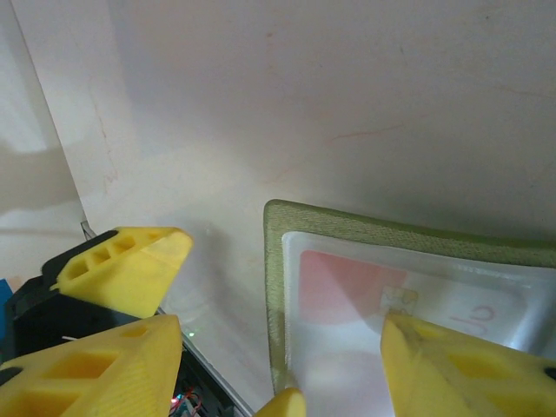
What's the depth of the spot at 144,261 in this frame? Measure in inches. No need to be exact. Estimated at 7 in.
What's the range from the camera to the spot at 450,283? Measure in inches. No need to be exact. 4 in from the camera.
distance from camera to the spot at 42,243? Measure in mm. It's roughly 540 mm from the lens.
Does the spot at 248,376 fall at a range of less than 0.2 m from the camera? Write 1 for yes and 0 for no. 0
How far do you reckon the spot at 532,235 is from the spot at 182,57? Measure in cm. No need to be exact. They're about 16 cm apart.
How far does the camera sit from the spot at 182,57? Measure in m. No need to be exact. Estimated at 0.17 m.
